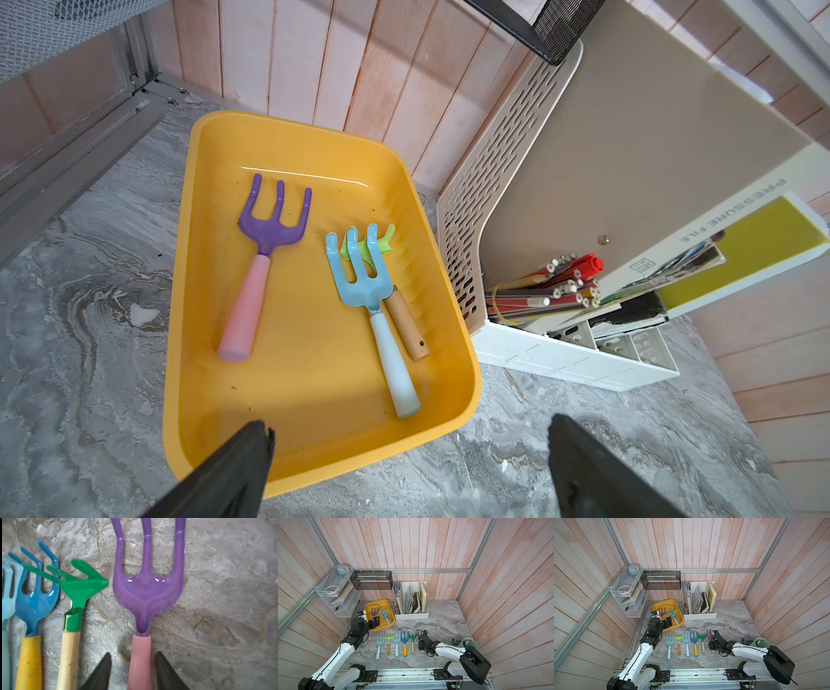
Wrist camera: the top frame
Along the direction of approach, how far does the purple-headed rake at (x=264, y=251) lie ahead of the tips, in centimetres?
22.3 centimetres

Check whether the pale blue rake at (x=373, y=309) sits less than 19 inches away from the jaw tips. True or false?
True

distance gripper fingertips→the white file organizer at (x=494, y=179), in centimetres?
31.8 centimetres

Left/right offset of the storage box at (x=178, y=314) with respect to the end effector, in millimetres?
159 millimetres left

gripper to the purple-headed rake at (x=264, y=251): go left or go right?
Left

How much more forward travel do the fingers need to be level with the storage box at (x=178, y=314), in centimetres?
10.2 centimetres

